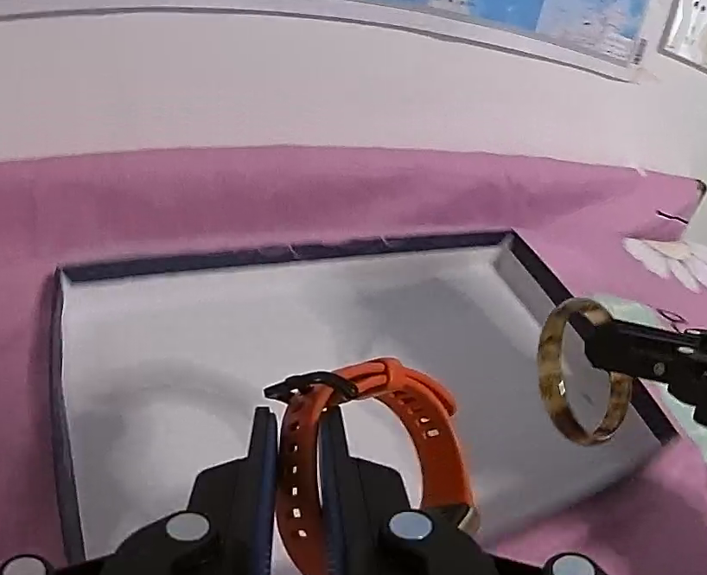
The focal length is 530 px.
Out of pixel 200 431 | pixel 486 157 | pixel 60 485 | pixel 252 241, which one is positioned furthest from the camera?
pixel 486 157

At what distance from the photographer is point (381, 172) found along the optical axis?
392mm

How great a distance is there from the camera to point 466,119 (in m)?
0.415

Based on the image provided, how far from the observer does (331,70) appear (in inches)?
13.54

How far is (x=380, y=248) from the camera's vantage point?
32.7 cm

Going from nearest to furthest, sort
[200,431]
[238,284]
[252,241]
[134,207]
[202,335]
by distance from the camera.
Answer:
[200,431]
[202,335]
[238,284]
[134,207]
[252,241]

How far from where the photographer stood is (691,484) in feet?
0.868

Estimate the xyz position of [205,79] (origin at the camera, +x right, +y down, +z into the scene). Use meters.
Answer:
(-0.092, -0.134, 0.313)

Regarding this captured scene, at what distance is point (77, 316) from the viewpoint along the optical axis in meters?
0.253

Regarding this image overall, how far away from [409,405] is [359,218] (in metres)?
0.260

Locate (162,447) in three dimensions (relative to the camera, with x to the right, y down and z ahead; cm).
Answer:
(-8.3, 7.1, 21.5)

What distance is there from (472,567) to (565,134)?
1.581ft

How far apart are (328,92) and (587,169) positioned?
0.954ft

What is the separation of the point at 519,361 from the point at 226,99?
0.250 m

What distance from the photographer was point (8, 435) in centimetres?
19.5

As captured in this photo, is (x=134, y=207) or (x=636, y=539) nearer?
(x=636, y=539)

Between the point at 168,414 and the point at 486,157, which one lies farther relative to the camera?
the point at 486,157

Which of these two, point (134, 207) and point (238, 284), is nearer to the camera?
point (238, 284)

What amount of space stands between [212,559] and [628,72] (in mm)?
543

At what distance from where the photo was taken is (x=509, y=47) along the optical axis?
383mm

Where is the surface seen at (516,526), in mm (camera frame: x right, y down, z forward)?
(79, 112, 226)

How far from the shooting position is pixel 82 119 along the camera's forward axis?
295mm

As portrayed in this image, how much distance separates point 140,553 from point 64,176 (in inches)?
11.71
